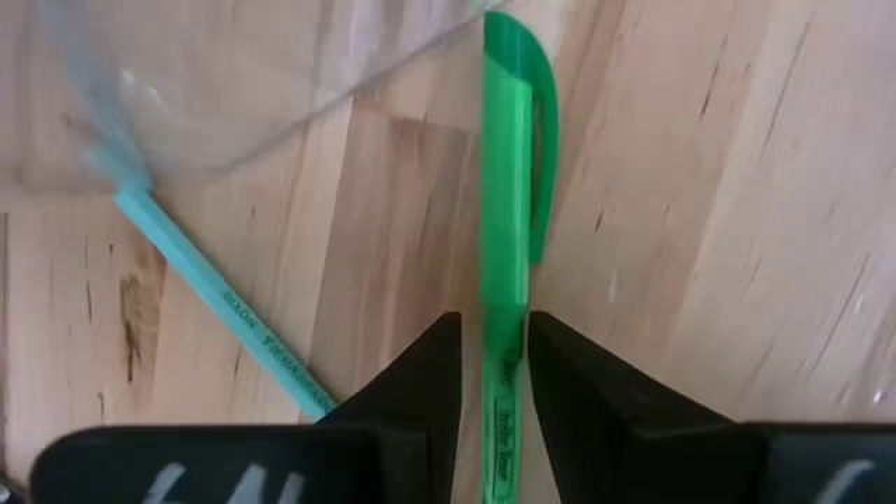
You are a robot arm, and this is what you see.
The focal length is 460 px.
The lateral and vertical move bringing the gripper in line with the green pen located at [518, 76] is 0.003 meters to the right and 0.057 meters up.
In the gripper's forward direction, the gap from the tips to the green pen located at [518, 76] measures 0.011 meters.
